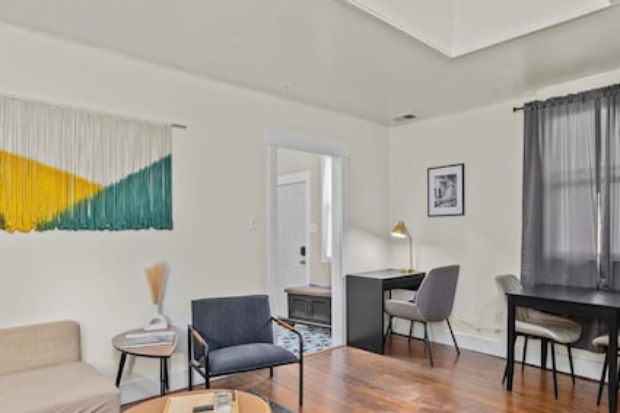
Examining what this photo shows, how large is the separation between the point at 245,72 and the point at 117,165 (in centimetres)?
121

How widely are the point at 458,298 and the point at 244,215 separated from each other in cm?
241

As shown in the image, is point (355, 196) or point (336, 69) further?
point (355, 196)

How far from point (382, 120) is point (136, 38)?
2778 millimetres

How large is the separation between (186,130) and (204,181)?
42cm

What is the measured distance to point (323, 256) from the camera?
6.10 meters

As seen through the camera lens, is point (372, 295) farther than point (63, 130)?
Yes

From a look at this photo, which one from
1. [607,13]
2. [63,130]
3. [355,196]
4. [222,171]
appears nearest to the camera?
[607,13]

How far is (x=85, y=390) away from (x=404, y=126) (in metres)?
4.12

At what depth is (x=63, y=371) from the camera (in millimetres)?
2663

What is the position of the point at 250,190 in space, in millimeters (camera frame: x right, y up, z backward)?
(-513, 132, -4010)

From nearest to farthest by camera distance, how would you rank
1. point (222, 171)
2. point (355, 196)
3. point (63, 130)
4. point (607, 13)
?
point (607, 13) < point (63, 130) < point (222, 171) < point (355, 196)

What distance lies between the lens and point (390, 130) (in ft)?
17.6

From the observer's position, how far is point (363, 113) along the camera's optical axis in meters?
4.78

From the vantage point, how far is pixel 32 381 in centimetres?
250

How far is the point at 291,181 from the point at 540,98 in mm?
3665

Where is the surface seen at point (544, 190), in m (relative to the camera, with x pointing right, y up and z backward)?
(2.11, 0.14, -3.80)

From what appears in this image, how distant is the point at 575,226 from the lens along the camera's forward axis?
3546mm

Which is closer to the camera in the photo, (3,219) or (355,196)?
(3,219)

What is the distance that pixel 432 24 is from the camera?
2941 mm

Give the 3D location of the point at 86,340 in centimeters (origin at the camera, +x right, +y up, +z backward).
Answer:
(-150, -92, -312)

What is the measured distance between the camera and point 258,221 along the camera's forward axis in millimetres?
4049

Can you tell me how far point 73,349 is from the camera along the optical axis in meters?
2.91
